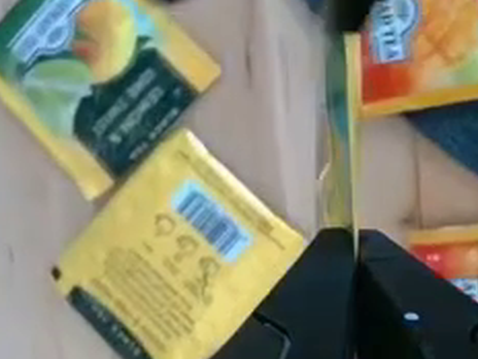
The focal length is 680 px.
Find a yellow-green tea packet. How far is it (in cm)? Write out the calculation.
Pixel: (89, 62)
Endpoints: (31, 129), (148, 5)
Size in the image = √((148 − 31)² + (129 − 5)²) = 170 px
True size ≈ 6.0 cm
Depth = focal length × true size ÷ size in the image = 680 × 6.0 ÷ 170 = 24.0 cm
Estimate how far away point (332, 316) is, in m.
0.075
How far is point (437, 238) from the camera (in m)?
0.211
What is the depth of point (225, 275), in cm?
22.2
